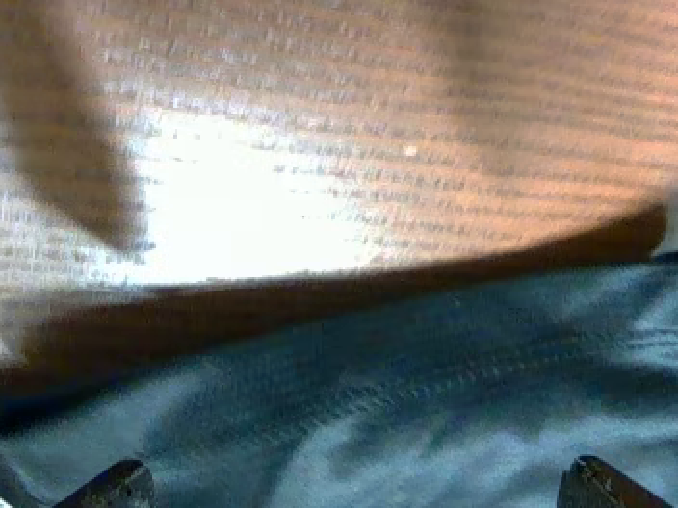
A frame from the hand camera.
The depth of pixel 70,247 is 114 mm.
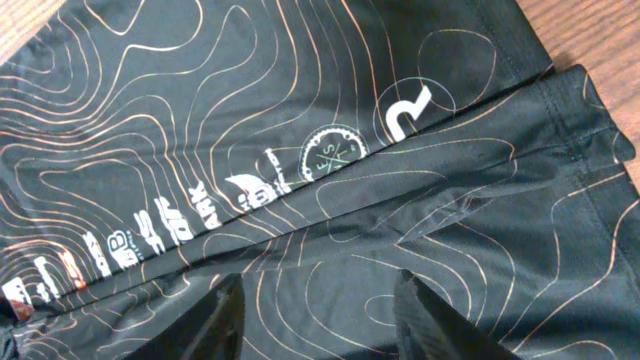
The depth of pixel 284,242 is 213 mm.
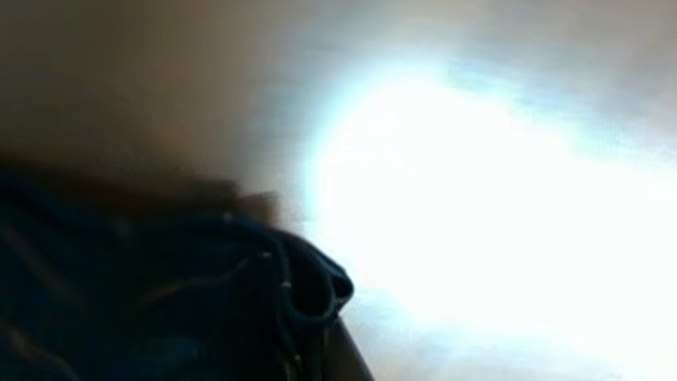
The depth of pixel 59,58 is 70 mm.
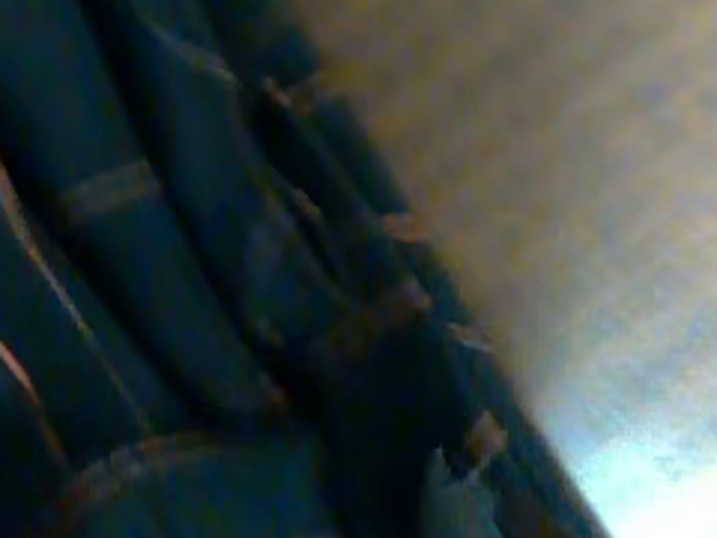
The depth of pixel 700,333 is 102 mm.
